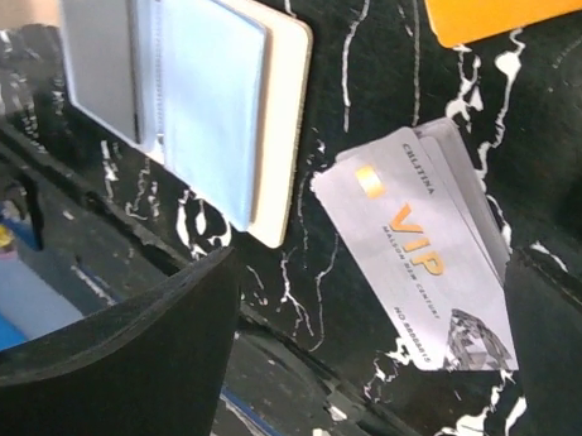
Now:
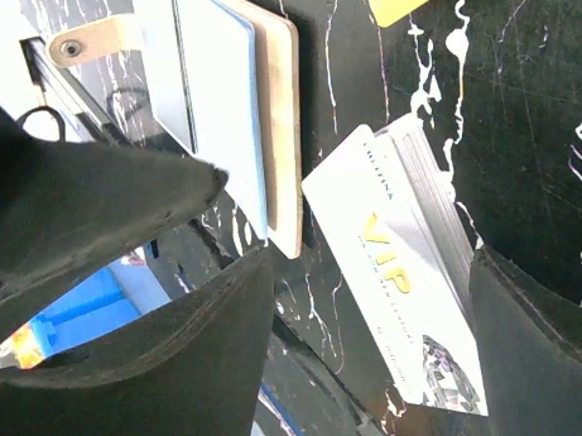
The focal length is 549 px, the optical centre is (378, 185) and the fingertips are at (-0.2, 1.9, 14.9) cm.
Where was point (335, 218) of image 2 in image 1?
[353, 210]
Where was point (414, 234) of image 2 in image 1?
[455, 225]
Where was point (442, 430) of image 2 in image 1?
[440, 387]
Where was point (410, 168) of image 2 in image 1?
[453, 168]
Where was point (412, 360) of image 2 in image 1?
[435, 332]
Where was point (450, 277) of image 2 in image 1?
[491, 261]
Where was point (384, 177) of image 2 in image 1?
[425, 175]
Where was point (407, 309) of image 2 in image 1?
[436, 288]
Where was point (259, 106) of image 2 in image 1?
[260, 105]
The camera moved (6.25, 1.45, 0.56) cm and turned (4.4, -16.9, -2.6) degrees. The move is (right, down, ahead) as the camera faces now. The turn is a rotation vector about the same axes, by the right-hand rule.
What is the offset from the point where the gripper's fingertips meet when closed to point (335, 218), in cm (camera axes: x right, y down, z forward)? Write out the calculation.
Same point in image 1: (353, 210)
Lens distortion: small
With the camera's turn undone = (353, 210) rotated by (-4.4, 16.9, 2.6) degrees = (516, 257)
Disparity in x = 516 − 335 = 181 px
Pixels from centre = 516 − 378 = 138 px
Depth = (focal length × move right − pixels from centre × move ahead) ÷ disparity = (549 × 6.25 − 138 × 0.56) ÷ 181 = (3431.25 − 77.28) ÷ 181 = 3353.97 ÷ 181 = 18.5 cm
Right of the camera = (x − centre x) × depth ÷ focal length = (335 − 378) × 18.5 ÷ 549 = -1.4 cm
Down from the camera = (y − centre y) × depth ÷ focal length = (218 − 185) × 18.5 ÷ 549 = 1.1 cm
Offset = (right, down, depth) − fingertips = (-1.4, 1.1, 18.5) − (-0.2, 1.9, 14.9) = (-1.2, -0.8, 3.6) cm
Is that point where the fingertips would close? no
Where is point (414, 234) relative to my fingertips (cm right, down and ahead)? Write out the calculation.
Same point in image 1: (455, 225)
Lens distortion: small
With the camera's turn undone = (455, 225) rotated by (-4.4, 16.9, 2.6) degrees = (631, 281)
Disparity in x = 631 − 414 = 217 px
Pixels from centre = 631 − 378 = 253 px
Depth = (focal length × move right − pixels from centre × move ahead) ÷ disparity = (549 × 6.25 − 253 × 0.56) ÷ 217 = (3431.25 − 141.68) ÷ 217 = 3289.57 ÷ 217 = 15.2 cm
Right of the camera = (x − centre x) × depth ÷ focal length = (414 − 378) × 15.2 ÷ 549 = 1.0 cm
Down from the camera = (y − centre y) × depth ÷ focal length = (234 − 185) × 15.2 ÷ 549 = 1.4 cm
Offset = (right, down, depth) − fingertips = (1.0, 1.4, 15.2) − (-0.2, 1.9, 14.9) = (1.2, -0.5, 0.3) cm
Is that point where the fingertips would close? maybe
